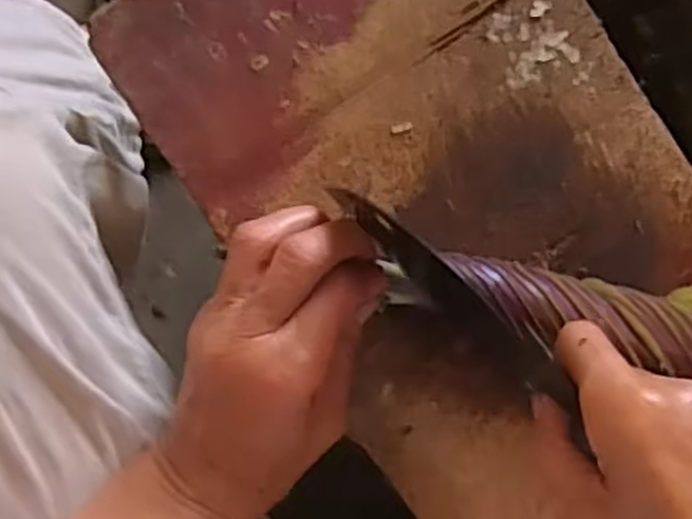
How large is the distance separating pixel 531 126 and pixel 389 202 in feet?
0.262

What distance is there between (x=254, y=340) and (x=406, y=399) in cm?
9.7

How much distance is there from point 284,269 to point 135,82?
0.123m

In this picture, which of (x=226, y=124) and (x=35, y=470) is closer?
(x=35, y=470)

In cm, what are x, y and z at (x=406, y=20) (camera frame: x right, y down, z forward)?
(2.9, -11.3, 39.3)

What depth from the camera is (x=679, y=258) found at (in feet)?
1.313

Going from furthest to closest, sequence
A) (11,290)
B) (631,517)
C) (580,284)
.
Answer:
(580,284) → (11,290) → (631,517)

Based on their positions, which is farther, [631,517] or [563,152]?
[563,152]

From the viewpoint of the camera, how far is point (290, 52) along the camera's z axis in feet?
1.280

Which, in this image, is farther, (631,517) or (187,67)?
(187,67)

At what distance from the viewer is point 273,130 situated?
390 millimetres

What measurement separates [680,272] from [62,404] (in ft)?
0.953

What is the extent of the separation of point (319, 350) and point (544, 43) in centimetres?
18.9

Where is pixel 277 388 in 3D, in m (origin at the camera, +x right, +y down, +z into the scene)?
(-0.026, 0.050, 0.327)

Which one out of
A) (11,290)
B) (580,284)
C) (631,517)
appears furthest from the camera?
(580,284)

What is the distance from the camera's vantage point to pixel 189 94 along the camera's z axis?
1.273ft

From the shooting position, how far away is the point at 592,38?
0.398 meters

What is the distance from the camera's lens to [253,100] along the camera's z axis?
390 mm

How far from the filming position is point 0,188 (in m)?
0.338

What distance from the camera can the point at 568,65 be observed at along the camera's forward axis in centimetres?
39.7

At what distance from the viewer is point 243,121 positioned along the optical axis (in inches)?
15.34

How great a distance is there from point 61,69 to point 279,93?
133mm

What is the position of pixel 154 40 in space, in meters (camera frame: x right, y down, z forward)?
(-0.084, -0.098, 0.386)
